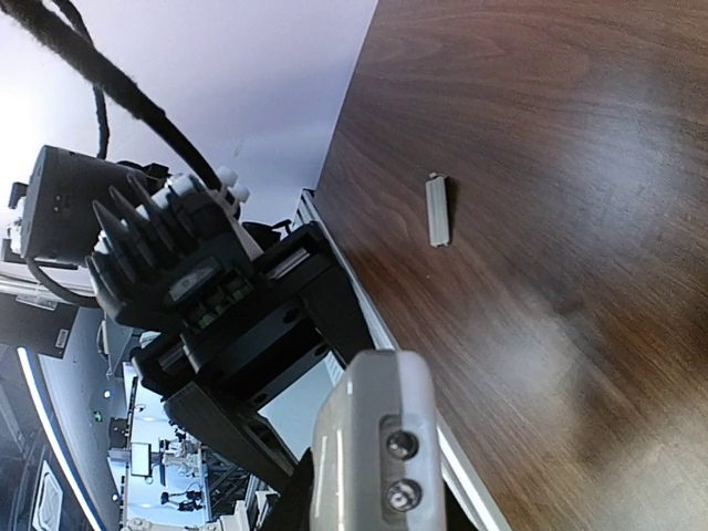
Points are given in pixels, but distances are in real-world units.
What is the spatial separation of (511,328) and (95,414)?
5.485m

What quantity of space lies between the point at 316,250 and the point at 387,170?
0.271m

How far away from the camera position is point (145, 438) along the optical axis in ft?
9.648

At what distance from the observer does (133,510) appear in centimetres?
251.0

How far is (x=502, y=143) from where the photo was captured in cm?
24.8

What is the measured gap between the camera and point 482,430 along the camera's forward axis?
0.757 feet

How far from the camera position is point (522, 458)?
19.5cm

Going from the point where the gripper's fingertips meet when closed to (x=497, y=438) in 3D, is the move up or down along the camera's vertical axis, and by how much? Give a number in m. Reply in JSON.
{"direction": "down", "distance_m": 0.061}

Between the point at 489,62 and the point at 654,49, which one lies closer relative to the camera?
the point at 654,49

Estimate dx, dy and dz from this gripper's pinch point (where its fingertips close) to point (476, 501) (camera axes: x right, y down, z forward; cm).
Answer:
(8.1, 11.4, 12.7)

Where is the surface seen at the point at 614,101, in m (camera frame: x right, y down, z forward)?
(0.144, -0.092, 0.164)

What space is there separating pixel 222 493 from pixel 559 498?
3691mm

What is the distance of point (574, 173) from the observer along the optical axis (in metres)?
0.191

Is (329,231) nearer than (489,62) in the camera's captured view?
No

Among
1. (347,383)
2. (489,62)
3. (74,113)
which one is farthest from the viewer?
(74,113)

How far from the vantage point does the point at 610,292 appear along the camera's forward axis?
16.4 cm

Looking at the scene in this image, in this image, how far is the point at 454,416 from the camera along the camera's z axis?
0.851 ft

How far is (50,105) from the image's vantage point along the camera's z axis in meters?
0.447

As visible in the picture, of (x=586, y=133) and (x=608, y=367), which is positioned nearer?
(x=608, y=367)

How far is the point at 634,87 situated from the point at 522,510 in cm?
25.7

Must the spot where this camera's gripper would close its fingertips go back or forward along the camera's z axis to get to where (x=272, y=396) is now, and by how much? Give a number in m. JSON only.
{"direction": "forward", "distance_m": 0.084}

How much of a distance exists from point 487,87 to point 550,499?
29.4 centimetres

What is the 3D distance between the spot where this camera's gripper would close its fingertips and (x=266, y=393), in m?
0.094

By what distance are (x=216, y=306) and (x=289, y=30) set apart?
0.551 m

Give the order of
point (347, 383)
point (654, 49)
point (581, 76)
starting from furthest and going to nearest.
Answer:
point (581, 76), point (654, 49), point (347, 383)

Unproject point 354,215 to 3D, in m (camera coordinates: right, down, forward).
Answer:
(-0.006, -0.061, 0.473)

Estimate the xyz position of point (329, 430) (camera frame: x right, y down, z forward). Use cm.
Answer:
(-0.5, 2.9, 6.1)
